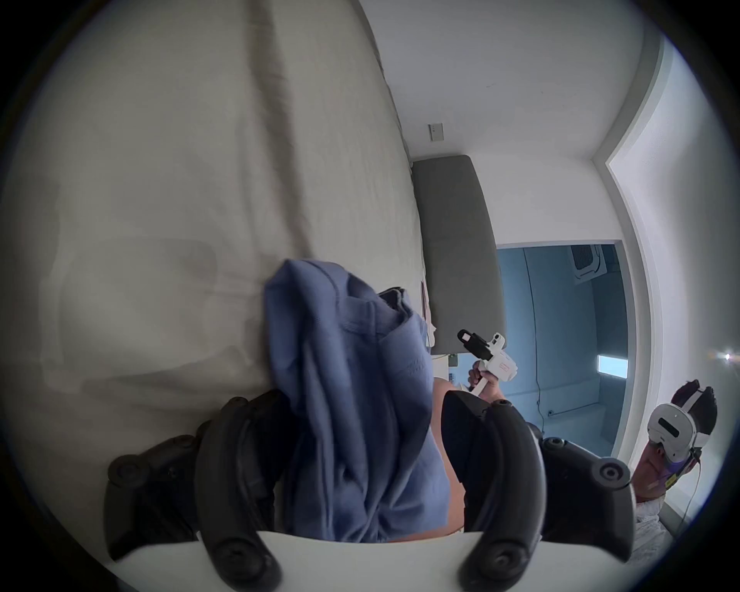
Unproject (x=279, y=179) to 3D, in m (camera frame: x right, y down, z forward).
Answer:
(-0.048, -0.062, 0.100)

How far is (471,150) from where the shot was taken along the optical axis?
138.5 centimetres

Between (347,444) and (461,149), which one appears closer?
(347,444)

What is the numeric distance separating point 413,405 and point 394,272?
326 mm

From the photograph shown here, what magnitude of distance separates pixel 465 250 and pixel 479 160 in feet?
2.843

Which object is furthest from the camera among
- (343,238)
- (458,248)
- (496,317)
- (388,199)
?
(458,248)

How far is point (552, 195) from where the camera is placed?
1.196 m

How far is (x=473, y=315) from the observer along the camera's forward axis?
48.36 inches

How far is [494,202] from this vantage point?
1.349 m

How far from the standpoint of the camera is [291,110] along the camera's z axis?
0.340 ft

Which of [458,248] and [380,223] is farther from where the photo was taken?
[458,248]

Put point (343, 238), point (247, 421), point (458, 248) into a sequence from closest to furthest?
point (247, 421), point (343, 238), point (458, 248)

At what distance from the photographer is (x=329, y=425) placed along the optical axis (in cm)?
8.5

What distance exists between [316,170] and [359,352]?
12.8 centimetres

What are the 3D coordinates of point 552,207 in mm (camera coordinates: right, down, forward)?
(1384, -676, 1192)

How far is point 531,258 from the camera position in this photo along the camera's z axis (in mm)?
4677

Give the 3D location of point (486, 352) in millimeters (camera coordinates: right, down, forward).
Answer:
(342, 162, 571)

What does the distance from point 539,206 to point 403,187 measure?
4.263 ft

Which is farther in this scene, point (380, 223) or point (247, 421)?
point (380, 223)

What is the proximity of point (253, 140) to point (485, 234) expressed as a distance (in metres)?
1.480

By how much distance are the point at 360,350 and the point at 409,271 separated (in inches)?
20.97

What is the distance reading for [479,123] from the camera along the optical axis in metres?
1.103

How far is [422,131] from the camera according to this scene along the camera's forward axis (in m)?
1.250
